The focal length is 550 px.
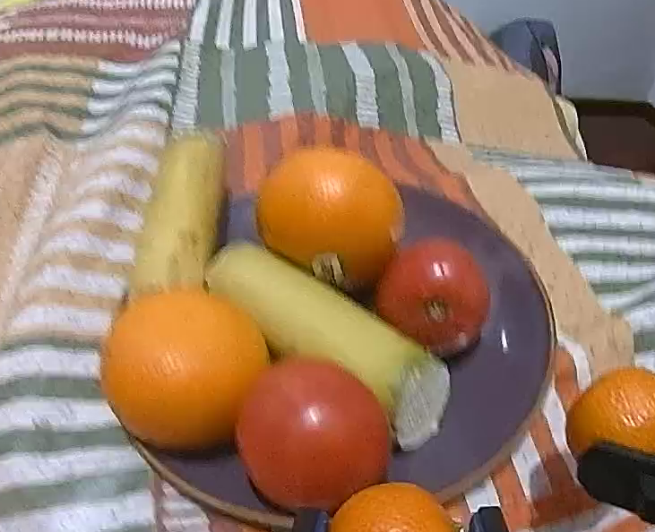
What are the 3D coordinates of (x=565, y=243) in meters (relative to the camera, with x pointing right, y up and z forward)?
(0.135, 0.017, 0.297)

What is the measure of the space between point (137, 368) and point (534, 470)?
150mm

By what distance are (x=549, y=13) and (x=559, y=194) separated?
4.928ft

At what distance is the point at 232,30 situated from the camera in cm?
46.4

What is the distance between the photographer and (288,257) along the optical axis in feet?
0.76

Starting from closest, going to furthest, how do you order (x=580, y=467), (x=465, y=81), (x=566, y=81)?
(x=580, y=467) → (x=465, y=81) → (x=566, y=81)

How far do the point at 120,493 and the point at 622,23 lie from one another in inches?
80.24

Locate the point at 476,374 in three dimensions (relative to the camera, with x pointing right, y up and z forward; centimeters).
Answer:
(6.1, -4.4, 21.7)

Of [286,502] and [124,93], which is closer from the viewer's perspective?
[286,502]

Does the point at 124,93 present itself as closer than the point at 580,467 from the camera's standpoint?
No

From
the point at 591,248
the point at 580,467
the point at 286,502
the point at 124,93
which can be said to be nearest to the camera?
the point at 580,467

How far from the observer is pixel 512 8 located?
145.8 cm

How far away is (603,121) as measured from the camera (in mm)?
1880

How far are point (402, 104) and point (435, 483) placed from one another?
311 millimetres

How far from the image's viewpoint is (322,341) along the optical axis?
0.20m

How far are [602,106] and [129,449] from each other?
214.2cm

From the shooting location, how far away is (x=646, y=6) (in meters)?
1.58

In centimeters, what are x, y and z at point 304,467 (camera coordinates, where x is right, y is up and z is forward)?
(-0.8, -5.9, 15.5)

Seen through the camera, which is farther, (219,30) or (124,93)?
(219,30)

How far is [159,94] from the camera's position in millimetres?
370

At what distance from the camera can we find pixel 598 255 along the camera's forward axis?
0.957 feet

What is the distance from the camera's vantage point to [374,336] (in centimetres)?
20.0

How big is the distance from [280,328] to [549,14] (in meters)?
1.69
